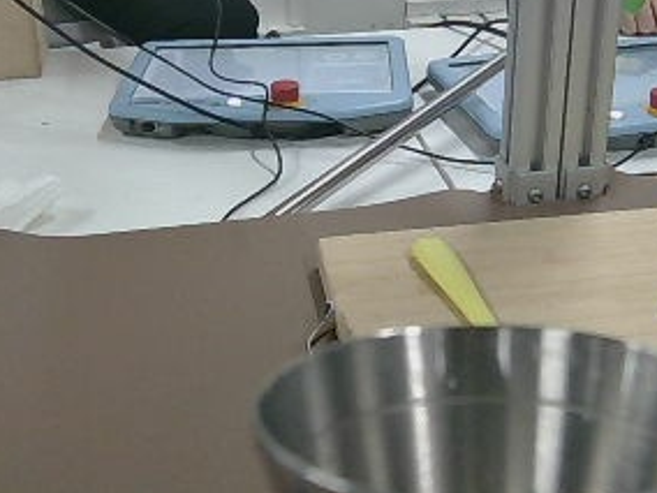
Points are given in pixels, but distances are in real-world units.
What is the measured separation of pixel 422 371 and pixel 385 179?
0.74 m

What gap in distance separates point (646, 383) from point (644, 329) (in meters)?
0.32

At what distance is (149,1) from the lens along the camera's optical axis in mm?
1404

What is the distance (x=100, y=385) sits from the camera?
1.705ft

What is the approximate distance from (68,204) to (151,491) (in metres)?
0.51

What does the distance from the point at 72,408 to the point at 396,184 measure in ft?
1.62

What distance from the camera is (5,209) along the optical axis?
87.5 centimetres

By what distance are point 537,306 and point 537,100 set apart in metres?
0.15

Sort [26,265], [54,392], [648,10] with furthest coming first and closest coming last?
[648,10] > [26,265] > [54,392]

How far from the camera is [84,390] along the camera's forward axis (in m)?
0.52

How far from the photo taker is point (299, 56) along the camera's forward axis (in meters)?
1.16

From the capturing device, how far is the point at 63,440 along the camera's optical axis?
484mm

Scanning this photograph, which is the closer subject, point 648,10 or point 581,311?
point 581,311

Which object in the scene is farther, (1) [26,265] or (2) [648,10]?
(2) [648,10]

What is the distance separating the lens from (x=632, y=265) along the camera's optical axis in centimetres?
57.2

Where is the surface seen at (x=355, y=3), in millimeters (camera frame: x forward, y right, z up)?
(2576, 64, 589)

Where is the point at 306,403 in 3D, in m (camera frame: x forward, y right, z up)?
(0.217, -0.004, -0.031)

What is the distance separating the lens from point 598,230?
0.61 m

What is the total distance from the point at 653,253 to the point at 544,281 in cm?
7.2

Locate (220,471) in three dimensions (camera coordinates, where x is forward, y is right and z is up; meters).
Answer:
(0.464, -0.045, -0.094)

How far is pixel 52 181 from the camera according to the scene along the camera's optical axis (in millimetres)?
903

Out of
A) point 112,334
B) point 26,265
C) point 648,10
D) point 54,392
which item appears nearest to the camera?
point 54,392
